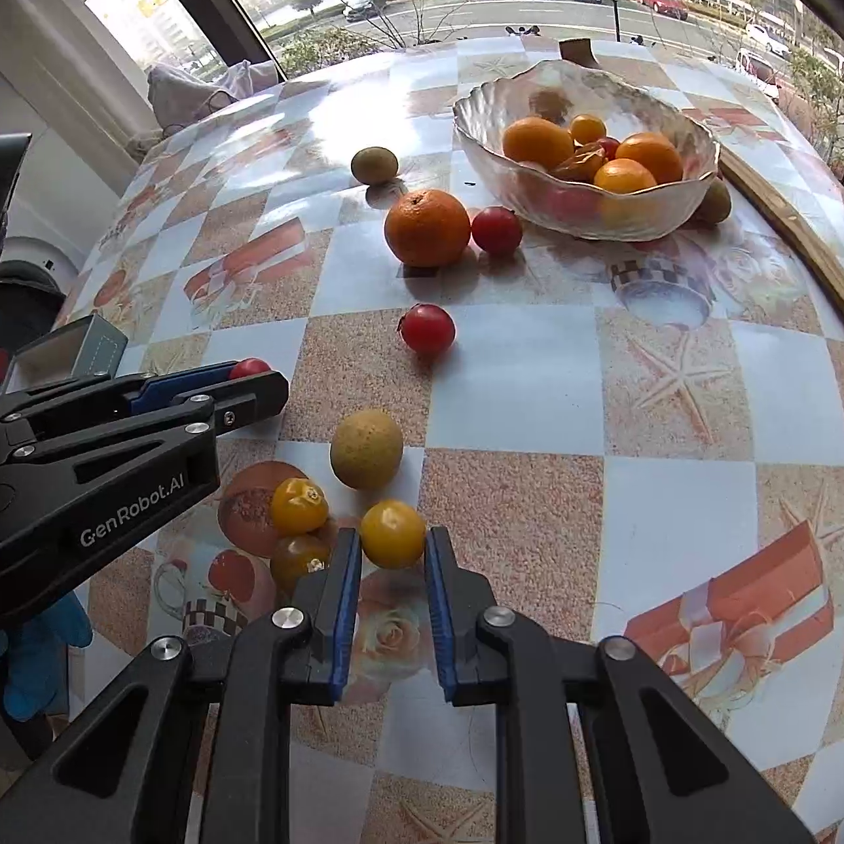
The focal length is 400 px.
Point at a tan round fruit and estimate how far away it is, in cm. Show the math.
Pixel: (366, 448)
Opposite edges: (353, 489), (380, 409)
Span in the image = √((380 - 353)² + (489 - 409)²) = 84 px
Real span ≈ 2.9 cm
Distance = focal length · real span / span in the image = 400 · 2.9 / 84 = 13.8 cm
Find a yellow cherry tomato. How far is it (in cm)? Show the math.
Pixel: (392, 533)
Opposite edges: (392, 499), (392, 569)
Span in the image = 569 - 499 = 70 px
Real span ≈ 2.2 cm
Distance = focal length · real span / span in the image = 400 · 2.2 / 70 = 12.6 cm
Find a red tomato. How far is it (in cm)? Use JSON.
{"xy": [497, 230], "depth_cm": 15.1}
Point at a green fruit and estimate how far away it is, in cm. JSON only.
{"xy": [374, 165], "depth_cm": 19.2}
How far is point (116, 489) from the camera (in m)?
0.073
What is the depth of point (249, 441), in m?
0.176
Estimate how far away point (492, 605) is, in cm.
8.2
